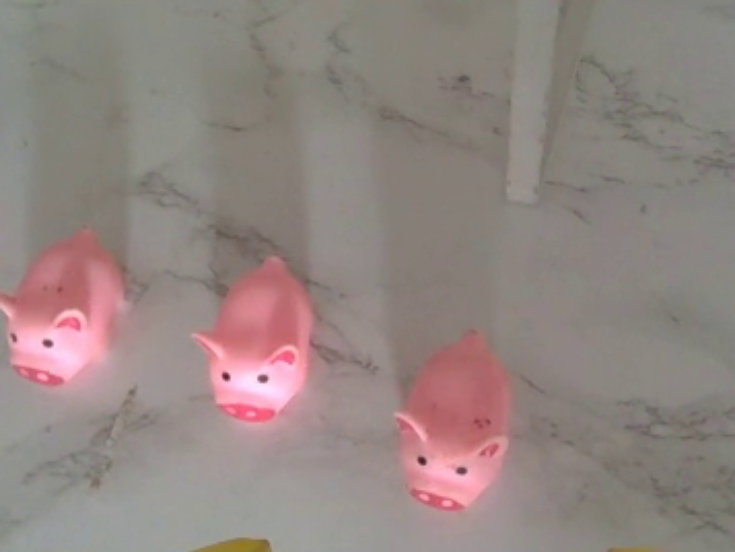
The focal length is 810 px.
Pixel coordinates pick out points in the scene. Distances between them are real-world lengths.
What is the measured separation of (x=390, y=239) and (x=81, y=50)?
0.173 metres

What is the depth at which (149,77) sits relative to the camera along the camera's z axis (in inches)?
13.81

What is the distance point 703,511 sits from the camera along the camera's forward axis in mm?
229

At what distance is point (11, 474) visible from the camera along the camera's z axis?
0.259 m

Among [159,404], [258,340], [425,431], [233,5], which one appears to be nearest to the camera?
[425,431]

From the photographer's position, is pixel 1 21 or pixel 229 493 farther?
pixel 1 21

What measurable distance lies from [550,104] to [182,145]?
0.483 ft

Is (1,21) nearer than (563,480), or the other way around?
(563,480)

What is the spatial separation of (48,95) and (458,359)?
22.0cm

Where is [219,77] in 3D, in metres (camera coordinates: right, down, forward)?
(-0.062, -0.084, 0.347)

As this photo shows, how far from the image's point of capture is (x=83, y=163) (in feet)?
1.073

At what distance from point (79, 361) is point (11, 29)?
18.8 cm

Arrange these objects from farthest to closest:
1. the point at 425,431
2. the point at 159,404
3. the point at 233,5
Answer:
the point at 233,5
the point at 159,404
the point at 425,431

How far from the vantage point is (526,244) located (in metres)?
0.286

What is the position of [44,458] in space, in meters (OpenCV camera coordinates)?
(-0.100, 0.057, 0.261)

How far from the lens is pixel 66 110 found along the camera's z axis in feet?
1.130

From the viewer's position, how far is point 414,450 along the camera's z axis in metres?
0.226

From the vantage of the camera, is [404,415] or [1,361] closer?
[404,415]

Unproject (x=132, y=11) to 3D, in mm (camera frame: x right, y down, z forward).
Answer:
(-106, -120, 376)

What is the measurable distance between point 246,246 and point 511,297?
9.7 centimetres

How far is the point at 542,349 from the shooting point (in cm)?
26.3

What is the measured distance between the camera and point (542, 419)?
0.821ft

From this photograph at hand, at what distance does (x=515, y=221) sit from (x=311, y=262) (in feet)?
0.246
